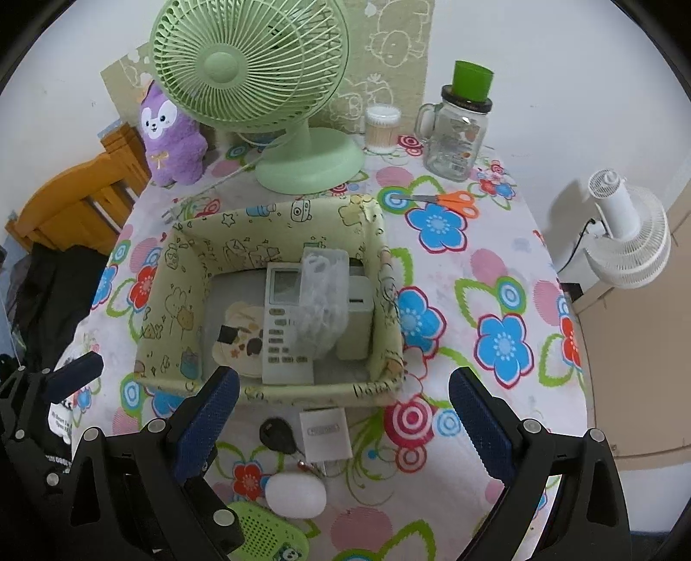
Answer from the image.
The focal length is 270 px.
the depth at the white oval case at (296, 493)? approx. 18.1 cm
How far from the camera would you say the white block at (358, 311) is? approx. 19.6 cm
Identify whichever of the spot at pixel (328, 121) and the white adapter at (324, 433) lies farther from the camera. the spot at pixel (328, 121)
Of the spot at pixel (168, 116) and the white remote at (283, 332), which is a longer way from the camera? the spot at pixel (168, 116)
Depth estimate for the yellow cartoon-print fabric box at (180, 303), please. approx. 21.5 cm
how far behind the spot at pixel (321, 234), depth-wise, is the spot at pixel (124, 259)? approx. 9.0 cm
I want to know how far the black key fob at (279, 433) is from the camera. approx. 21.8 cm
